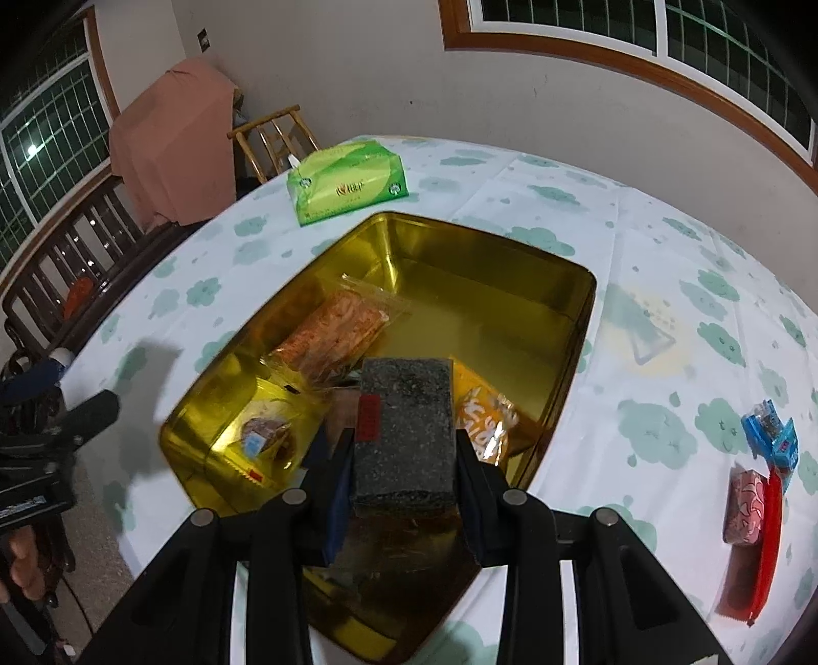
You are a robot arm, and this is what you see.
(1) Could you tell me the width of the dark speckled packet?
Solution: 3.3 cm
